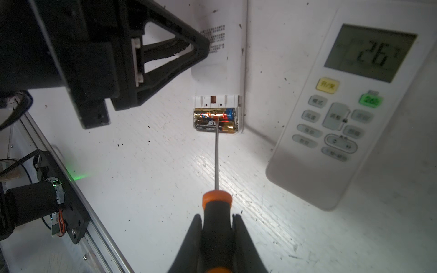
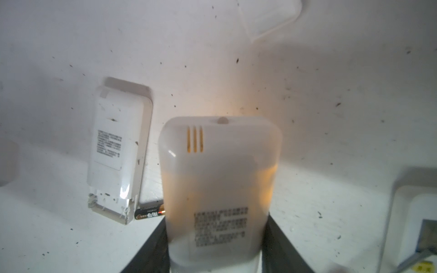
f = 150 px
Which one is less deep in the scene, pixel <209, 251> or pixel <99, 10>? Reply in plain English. That would be pixel <209, 251>.
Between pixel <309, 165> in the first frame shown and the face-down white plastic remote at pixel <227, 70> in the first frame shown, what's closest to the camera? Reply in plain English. Pixel <309, 165> in the first frame shown.
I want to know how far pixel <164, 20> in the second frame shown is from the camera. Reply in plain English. I'd say 129mm.
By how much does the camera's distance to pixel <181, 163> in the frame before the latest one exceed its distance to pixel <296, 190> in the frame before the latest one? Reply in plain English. Looks like 66mm.
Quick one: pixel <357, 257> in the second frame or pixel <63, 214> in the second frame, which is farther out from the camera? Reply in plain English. Pixel <63, 214> in the second frame is the more distant one.
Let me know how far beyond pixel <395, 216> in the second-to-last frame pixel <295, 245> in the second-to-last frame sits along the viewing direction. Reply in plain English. 30mm, approximately.
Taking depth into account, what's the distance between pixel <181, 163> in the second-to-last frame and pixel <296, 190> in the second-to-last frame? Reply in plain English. Around 124mm.
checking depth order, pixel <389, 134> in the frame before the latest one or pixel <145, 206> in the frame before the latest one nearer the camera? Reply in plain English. Pixel <389, 134> in the frame before the latest one is nearer the lens.
